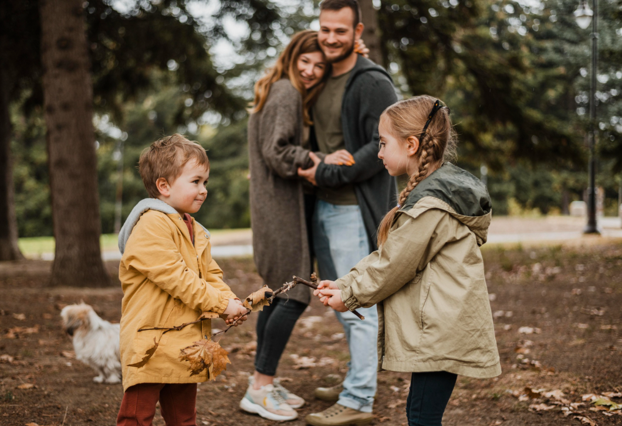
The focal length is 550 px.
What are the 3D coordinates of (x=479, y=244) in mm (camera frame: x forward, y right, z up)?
(2301, 702, -132)

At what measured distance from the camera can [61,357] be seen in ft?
14.6

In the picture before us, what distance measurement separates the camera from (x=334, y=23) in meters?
3.22

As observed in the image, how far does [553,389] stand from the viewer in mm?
3602

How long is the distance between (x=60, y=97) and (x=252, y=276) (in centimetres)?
416

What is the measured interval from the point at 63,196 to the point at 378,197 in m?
5.31

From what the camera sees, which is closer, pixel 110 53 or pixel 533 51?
pixel 110 53

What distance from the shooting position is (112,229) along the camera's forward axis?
115ft

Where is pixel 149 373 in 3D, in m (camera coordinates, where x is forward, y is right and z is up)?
(2.20, -0.64, -0.64)

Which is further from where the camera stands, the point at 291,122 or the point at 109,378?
the point at 109,378

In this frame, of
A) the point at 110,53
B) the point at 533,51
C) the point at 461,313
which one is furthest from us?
the point at 533,51

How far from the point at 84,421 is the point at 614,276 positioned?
24.3 ft

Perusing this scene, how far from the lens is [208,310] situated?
225 centimetres

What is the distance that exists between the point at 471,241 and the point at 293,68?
175 cm

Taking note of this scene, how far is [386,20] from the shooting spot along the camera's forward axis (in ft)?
33.9

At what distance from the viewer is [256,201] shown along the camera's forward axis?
11.1 ft

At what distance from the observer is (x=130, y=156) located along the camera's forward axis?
33750 millimetres

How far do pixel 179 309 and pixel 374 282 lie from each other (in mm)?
818

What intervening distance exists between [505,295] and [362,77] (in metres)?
5.09

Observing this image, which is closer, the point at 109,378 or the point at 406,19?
the point at 109,378

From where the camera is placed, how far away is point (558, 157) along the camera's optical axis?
1088 cm

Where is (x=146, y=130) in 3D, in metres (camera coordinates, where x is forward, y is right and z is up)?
(35.69, -10.66, 5.36)

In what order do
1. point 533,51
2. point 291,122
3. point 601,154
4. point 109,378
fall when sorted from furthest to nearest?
point 533,51 > point 601,154 > point 109,378 > point 291,122
